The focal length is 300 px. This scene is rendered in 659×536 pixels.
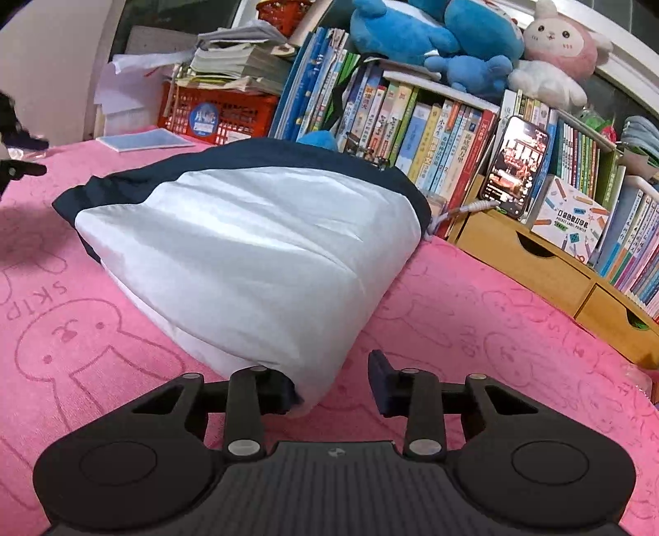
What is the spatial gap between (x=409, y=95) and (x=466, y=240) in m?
0.26

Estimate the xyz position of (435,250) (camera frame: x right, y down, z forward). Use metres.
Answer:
(0.137, -0.042, 0.406)

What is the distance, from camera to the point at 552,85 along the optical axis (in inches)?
13.05

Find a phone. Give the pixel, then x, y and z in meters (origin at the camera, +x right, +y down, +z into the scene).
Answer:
(516, 164), at (0.283, -0.183, 0.395)

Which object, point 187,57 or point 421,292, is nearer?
point 421,292

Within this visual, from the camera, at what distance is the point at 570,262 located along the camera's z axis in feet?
1.20

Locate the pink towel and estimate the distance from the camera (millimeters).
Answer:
(473, 330), 268 millimeters

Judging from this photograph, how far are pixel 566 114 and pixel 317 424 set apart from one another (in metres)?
0.57

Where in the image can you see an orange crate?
(218, 111)

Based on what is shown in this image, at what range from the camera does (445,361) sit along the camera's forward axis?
0.22m

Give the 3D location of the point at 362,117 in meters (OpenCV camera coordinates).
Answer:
(0.044, -0.282, 0.472)

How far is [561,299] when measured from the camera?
38.3 centimetres

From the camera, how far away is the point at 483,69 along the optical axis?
360mm

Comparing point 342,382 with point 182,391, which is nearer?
point 182,391

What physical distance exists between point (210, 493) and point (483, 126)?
1.598 ft

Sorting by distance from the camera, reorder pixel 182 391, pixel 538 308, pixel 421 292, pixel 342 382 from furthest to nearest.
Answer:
pixel 538 308, pixel 421 292, pixel 342 382, pixel 182 391

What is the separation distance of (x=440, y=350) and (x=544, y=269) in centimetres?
29.2

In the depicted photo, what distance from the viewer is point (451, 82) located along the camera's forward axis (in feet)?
1.31

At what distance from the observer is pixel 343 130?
1.604 feet

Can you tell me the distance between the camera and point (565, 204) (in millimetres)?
344
